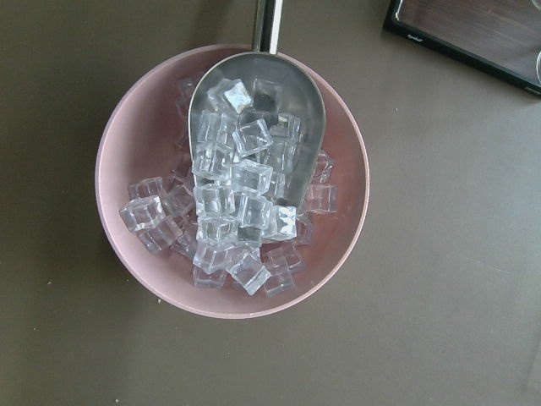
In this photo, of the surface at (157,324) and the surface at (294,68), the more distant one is the surface at (157,324).
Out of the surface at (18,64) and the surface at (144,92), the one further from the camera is the surface at (18,64).
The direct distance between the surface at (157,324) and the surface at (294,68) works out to 260 mm.
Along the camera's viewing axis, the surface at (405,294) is 409 mm out.
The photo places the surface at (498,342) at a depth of 427 mm.
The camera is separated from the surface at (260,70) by 278 mm.
